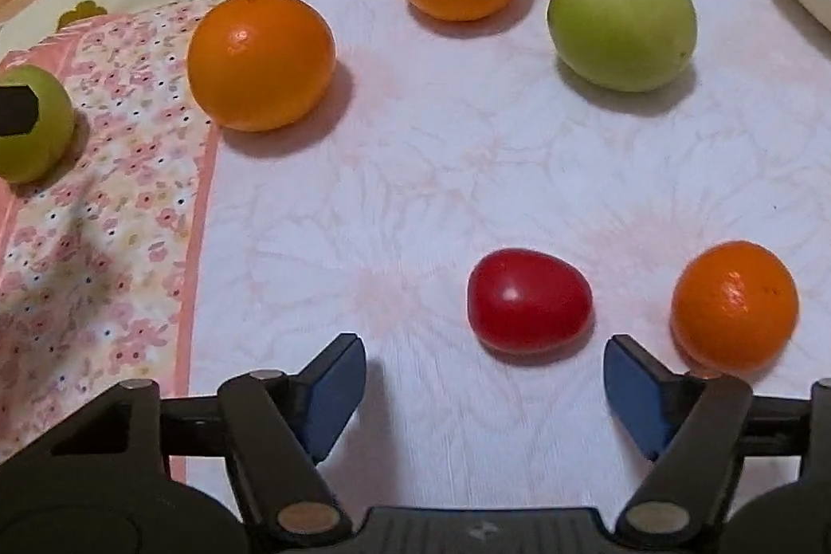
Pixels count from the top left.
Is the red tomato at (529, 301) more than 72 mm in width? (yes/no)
No
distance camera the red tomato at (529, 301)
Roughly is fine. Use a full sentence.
The distance from the camera to the red tomato at (529, 301) is 156 mm.
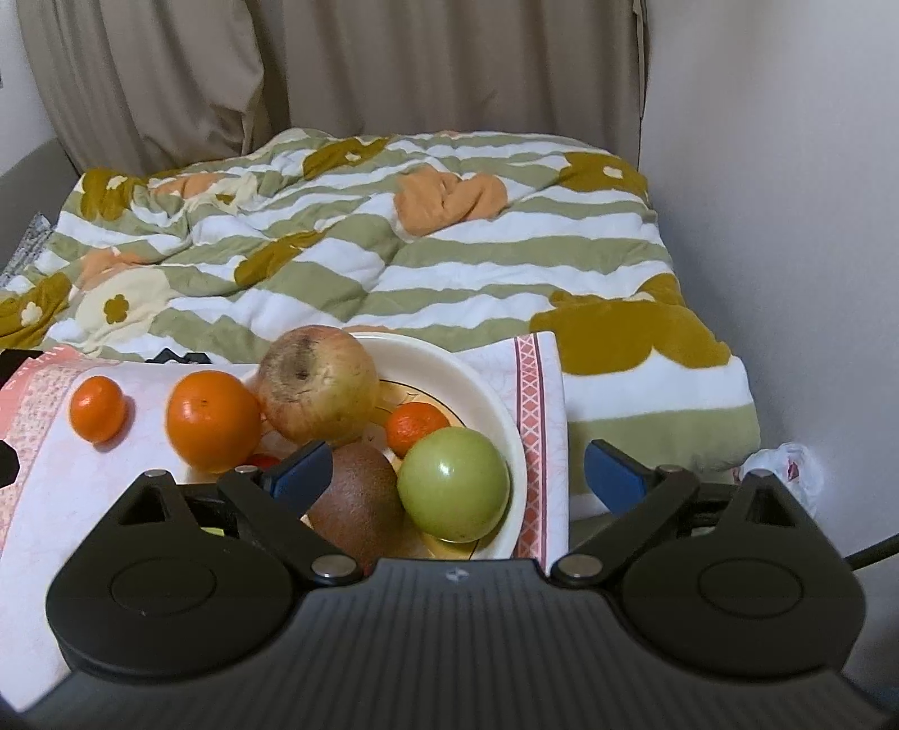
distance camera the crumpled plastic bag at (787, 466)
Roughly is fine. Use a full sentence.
The distance from the camera to the crumpled plastic bag at (787, 466) is 440 mm.
